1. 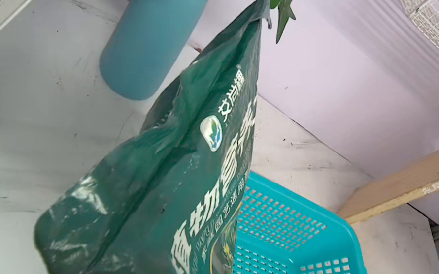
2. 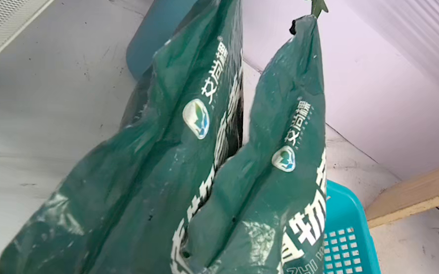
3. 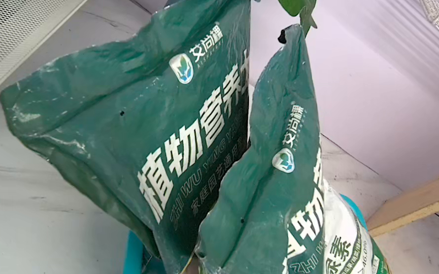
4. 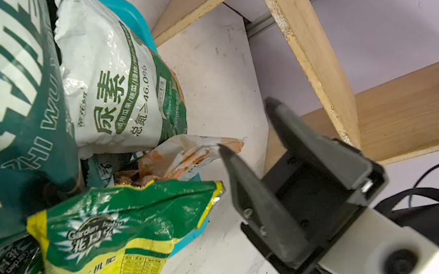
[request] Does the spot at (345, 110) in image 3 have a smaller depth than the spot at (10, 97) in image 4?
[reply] No
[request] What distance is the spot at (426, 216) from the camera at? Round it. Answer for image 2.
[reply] 83 cm
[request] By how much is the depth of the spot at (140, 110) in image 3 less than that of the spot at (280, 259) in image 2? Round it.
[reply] 4 cm
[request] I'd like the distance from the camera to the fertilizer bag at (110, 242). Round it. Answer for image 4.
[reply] 17 cm
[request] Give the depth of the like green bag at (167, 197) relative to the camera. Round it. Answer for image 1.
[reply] 13 cm
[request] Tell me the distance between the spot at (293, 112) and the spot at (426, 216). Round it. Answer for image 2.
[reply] 77 cm
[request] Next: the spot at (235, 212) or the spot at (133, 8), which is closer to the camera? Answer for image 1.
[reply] The spot at (235, 212)
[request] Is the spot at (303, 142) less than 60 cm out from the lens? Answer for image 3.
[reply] Yes
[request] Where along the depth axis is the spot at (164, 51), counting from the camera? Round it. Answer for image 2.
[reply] 17 cm
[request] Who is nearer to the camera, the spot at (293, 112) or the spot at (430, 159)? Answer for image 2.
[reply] The spot at (293, 112)
